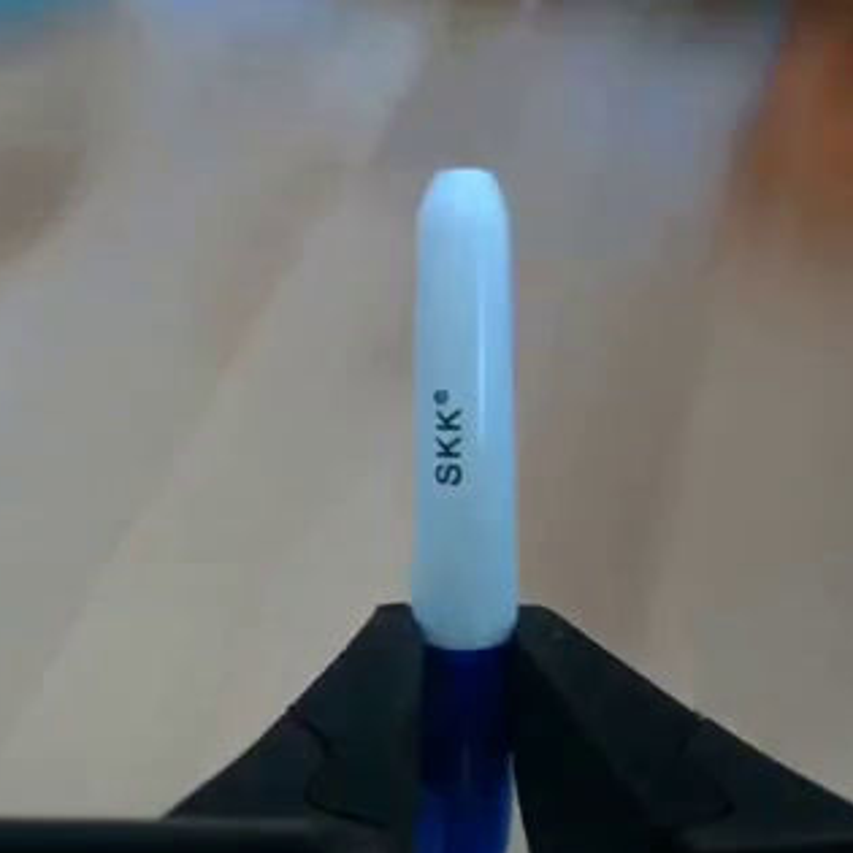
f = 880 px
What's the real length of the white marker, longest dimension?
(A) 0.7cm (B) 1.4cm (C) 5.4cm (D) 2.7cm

C

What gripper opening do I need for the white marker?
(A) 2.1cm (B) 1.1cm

B

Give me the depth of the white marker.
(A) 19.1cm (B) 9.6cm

B

